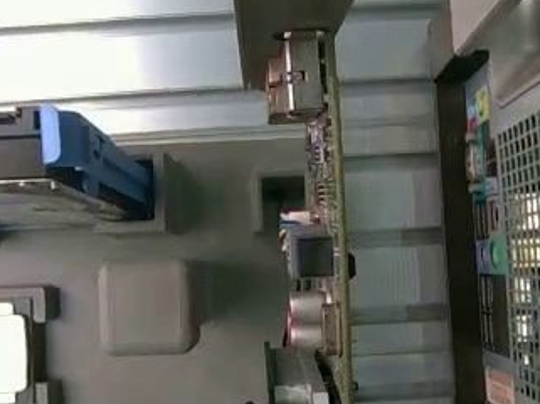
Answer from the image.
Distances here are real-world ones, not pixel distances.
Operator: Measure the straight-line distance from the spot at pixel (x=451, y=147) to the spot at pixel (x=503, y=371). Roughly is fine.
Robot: about 110 mm
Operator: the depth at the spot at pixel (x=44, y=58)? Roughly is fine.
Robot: about 356 mm
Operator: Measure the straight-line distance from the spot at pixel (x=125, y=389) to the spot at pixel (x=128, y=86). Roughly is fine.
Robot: about 158 mm
